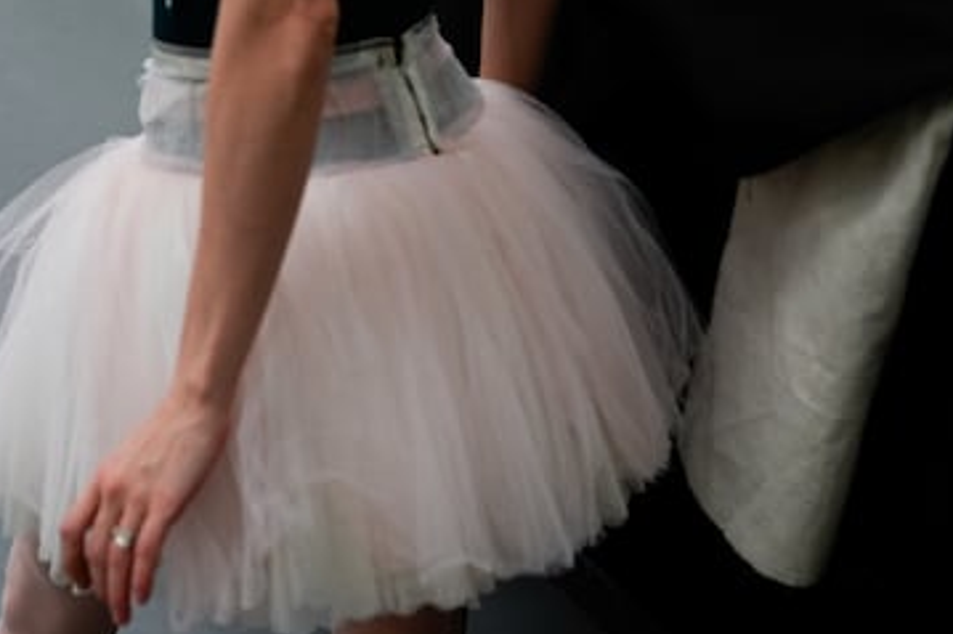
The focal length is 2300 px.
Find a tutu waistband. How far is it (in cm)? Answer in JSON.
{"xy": [354, 102], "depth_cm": 196.8}
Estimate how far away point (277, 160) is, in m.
1.75
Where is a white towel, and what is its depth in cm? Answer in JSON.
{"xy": [808, 332], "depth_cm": 194.3}
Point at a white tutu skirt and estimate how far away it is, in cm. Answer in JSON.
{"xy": [351, 378], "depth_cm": 193.3}
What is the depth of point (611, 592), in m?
2.65
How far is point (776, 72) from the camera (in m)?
1.85
